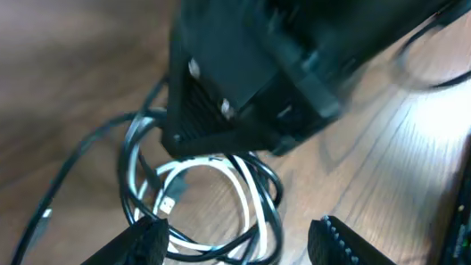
- How far is the small pale plug at (167, 206) displaced sideways from the gripper fingers, in inches?
- 2.7 inches left
- Distance the end effector must still advance to come level with the small pale plug at (167, 206), in inches?
- ~5.5 inches
